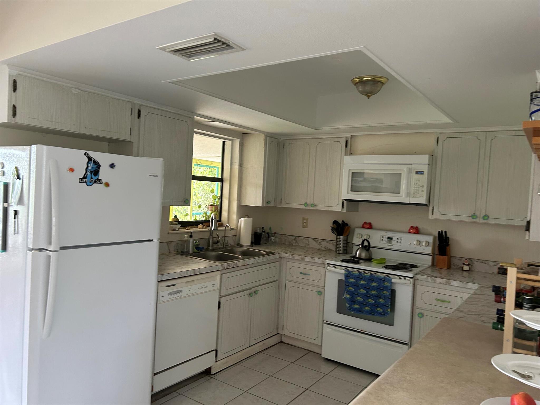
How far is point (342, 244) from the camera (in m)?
4.055
